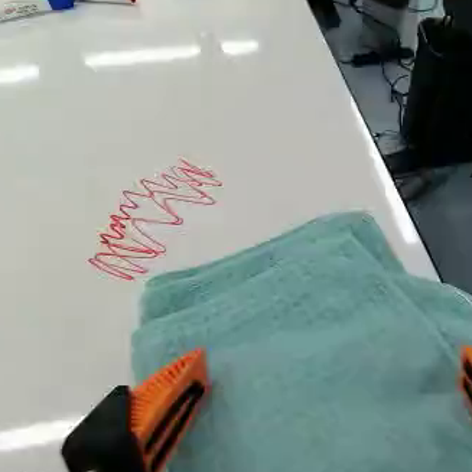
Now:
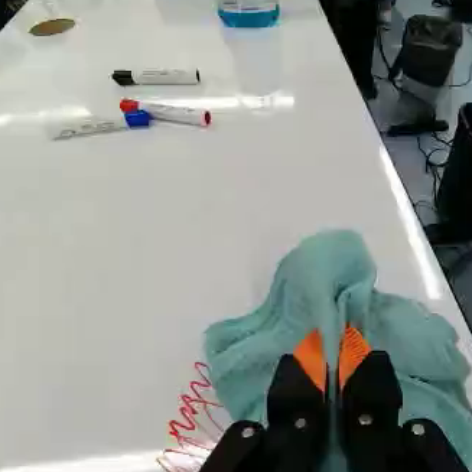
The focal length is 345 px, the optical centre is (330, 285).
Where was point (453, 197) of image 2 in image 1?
[417, 122]
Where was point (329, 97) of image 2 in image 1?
out of view
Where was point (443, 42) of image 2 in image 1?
out of view
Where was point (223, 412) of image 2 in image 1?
[149, 225]
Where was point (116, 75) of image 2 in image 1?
out of view
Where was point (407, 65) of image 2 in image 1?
out of view
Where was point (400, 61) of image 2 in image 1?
out of view
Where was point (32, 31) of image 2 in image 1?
out of view
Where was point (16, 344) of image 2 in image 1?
out of view
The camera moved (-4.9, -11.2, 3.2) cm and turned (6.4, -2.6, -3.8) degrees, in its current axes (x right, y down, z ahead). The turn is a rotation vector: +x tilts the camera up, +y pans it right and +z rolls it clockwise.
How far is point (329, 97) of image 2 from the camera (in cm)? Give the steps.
Match in image 1: out of view, so can't triangulate
Depth by eye ≈ 48.8 cm
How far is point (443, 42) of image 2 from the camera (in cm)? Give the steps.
Match in image 1: out of view, so can't triangulate
Depth by eye ≈ 159.3 cm
